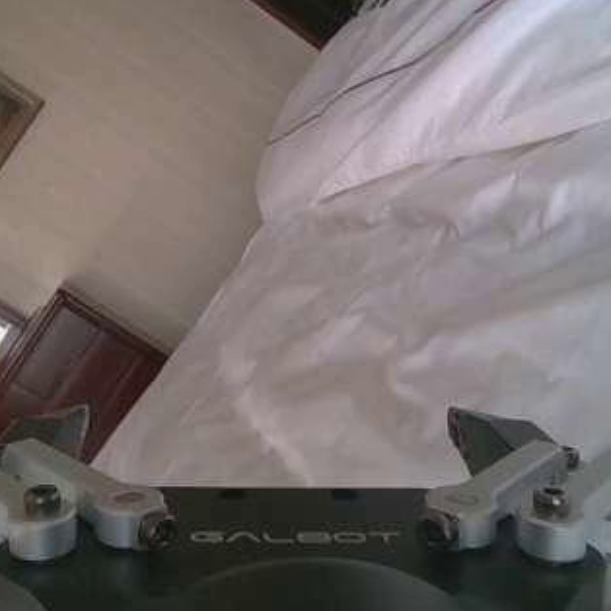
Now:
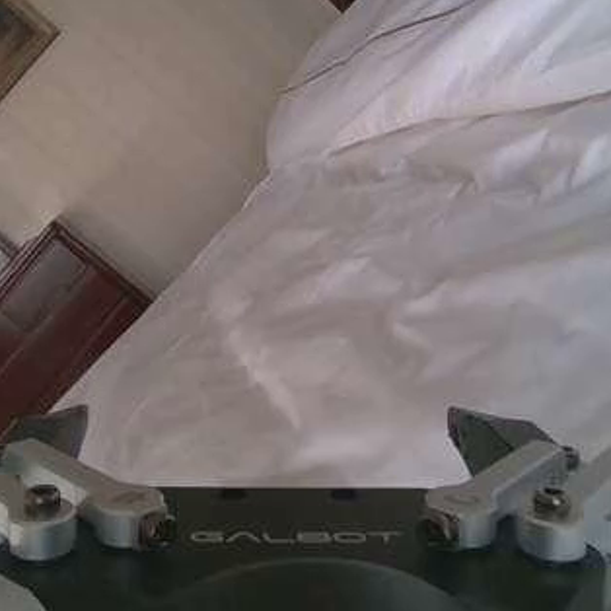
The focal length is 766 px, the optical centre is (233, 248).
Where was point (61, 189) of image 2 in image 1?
[63, 256]
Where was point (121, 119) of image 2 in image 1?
[114, 179]
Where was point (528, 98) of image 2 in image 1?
[495, 142]
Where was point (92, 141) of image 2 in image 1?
[88, 204]
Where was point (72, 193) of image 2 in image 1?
[75, 259]
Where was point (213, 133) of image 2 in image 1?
[205, 182]
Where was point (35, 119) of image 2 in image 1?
[30, 190]
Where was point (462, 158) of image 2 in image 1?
[441, 204]
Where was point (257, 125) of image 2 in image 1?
[248, 168]
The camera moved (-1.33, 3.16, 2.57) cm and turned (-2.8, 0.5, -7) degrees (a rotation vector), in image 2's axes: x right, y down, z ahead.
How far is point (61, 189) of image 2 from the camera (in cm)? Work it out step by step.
Match in image 1: (63, 256)
Lens distortion: small
With the camera's turn undone = (63, 256) rotated by (2.8, -0.5, 7) degrees = (58, 197)
Parallax in y = 197 - 189 = 8 px, too small to triangulate
Depth ~ 339.6 cm
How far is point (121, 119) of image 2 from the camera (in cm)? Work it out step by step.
Match in image 1: (114, 179)
Lens distortion: small
With the camera's turn undone = (114, 179) rotated by (2.8, -0.5, 7) degrees = (118, 126)
Parallax in y = 126 - 119 = 7 px, too small to triangulate
Depth ~ 341.9 cm
